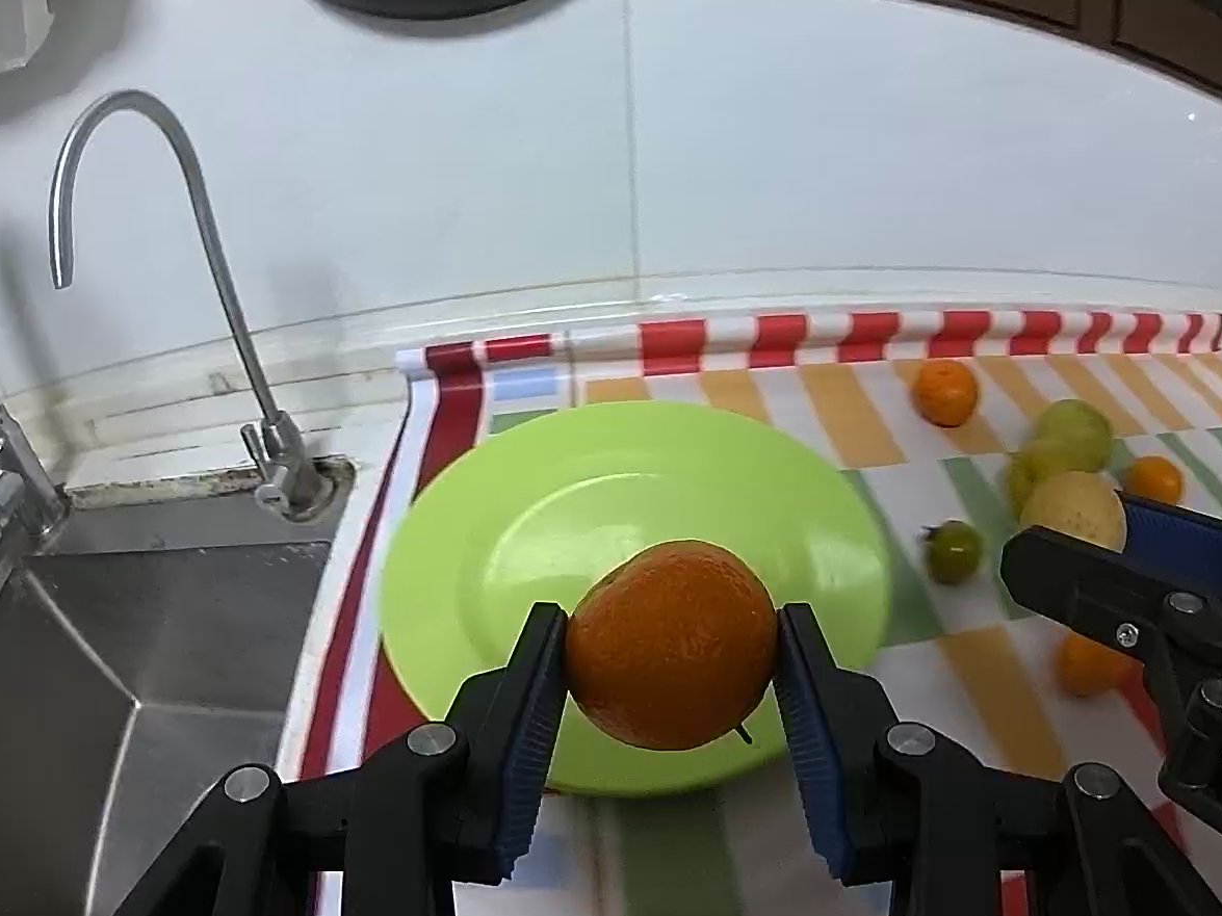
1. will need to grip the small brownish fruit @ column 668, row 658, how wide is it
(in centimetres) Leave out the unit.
3.9
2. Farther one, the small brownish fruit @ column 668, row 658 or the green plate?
green plate
